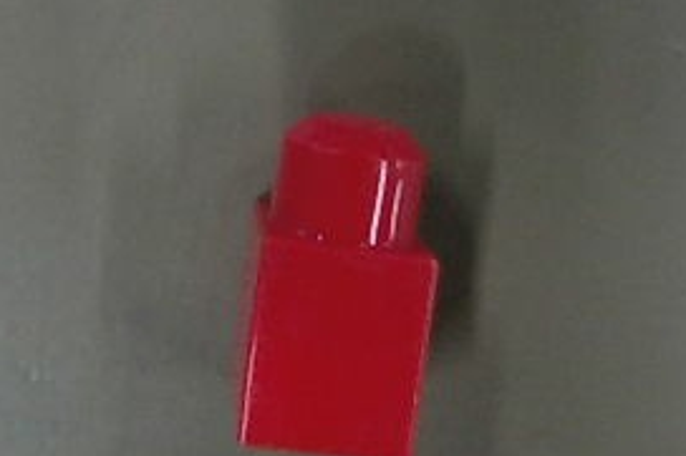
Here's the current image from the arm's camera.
<question>Whats the length of the red block
Roughly is fine.</question>
<answer>I make the red block about 0.06 meters.</answer>
